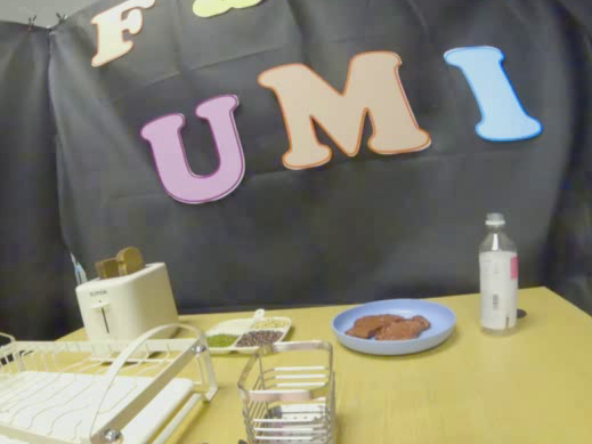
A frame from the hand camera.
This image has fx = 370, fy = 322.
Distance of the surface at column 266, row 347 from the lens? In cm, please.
About 34 cm
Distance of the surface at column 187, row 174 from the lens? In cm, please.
About 95 cm
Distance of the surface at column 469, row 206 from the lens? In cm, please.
About 77 cm
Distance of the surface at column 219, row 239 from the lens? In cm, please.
About 93 cm
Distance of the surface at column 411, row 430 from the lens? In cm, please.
About 29 cm
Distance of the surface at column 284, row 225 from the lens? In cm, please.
About 89 cm
